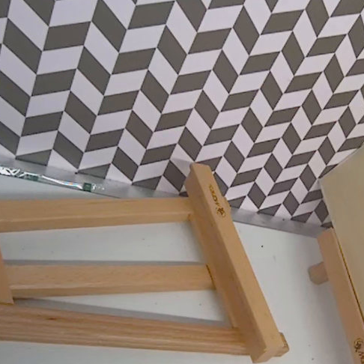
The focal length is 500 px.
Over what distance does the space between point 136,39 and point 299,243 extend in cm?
31.0

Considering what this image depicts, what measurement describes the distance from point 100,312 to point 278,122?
247mm

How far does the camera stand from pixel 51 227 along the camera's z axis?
1.443 ft

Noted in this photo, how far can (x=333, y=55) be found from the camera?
477mm

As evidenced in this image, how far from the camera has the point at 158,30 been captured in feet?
1.448

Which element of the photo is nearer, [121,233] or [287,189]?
[121,233]

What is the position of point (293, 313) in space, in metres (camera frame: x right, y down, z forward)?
(0.124, 0.136, 0.531)

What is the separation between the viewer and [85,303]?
0.440 m

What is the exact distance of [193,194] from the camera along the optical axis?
0.513 m

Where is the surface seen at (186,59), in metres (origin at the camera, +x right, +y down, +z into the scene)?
(0.010, -0.095, 0.463)

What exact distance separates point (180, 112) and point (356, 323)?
0.867ft

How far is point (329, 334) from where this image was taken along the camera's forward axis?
532 millimetres

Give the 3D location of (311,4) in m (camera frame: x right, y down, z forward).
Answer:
(0.113, -0.140, 0.441)

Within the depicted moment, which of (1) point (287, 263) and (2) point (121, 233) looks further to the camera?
(1) point (287, 263)

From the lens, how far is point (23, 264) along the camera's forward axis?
1.427 ft

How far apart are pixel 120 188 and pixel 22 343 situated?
0.192m

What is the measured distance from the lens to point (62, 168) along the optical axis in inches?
20.58

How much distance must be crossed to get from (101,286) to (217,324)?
4.28 inches

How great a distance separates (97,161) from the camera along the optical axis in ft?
1.722

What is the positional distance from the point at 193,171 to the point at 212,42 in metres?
0.118
